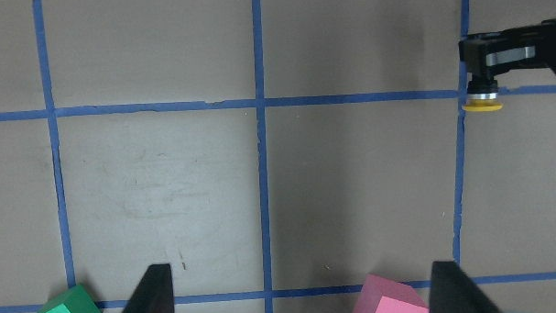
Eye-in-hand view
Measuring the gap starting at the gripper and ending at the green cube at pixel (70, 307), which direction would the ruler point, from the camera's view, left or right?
left
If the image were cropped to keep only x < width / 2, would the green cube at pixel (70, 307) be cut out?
no
